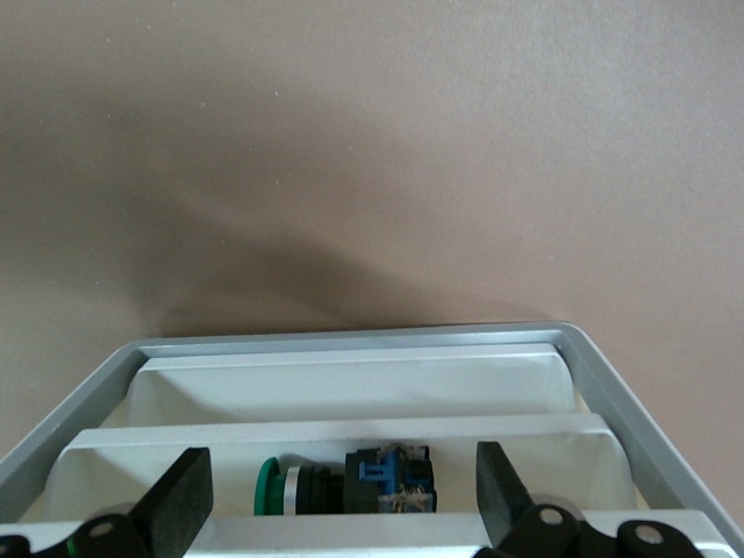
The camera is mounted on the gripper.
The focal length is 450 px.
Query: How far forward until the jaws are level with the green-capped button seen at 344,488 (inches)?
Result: About 0.6 inches along the axis.
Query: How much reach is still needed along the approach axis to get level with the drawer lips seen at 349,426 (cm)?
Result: Close to 4.2 centimetres.
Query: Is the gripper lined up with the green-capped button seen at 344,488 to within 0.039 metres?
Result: yes
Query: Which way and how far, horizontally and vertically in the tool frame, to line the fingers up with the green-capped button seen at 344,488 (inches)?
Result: It's 0.1 inches to the left and 0.9 inches down in the gripper's frame.
